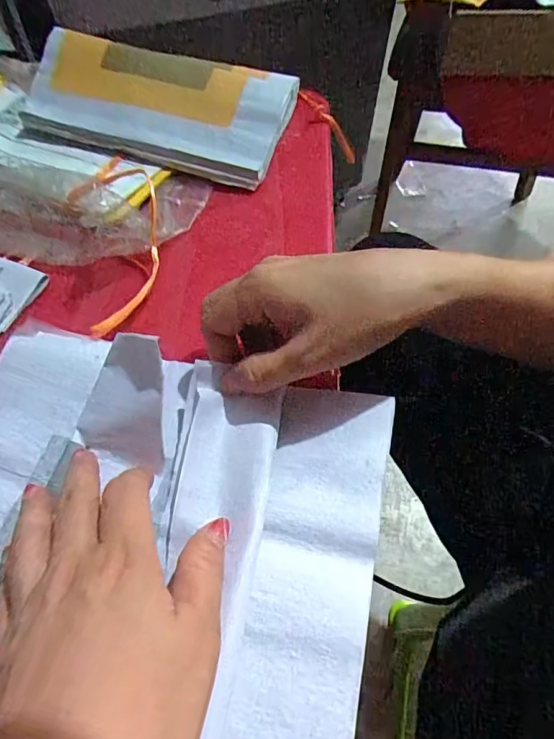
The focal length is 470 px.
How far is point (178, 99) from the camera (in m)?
0.40
